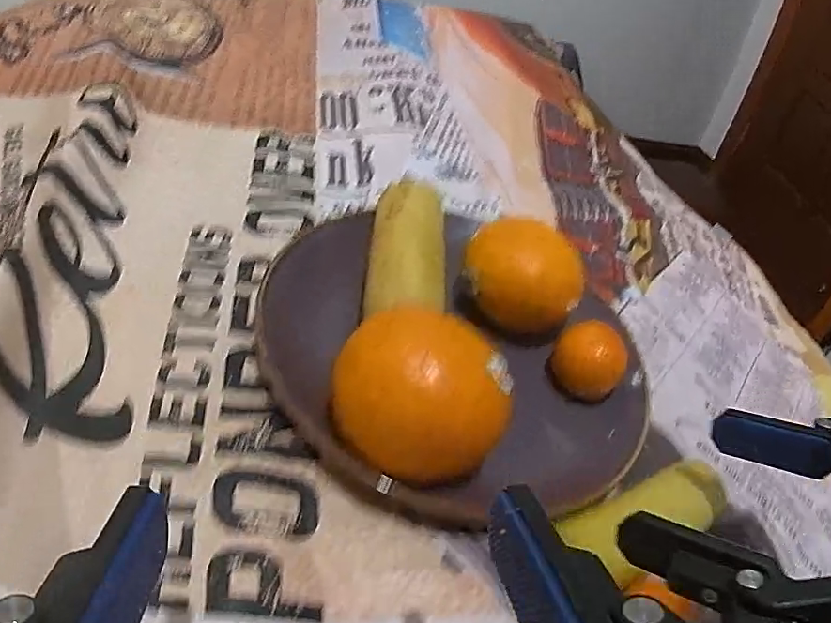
In the real world, how wide is the large orange at pixel (525, 273)? Roughly is fine.
around 6 cm
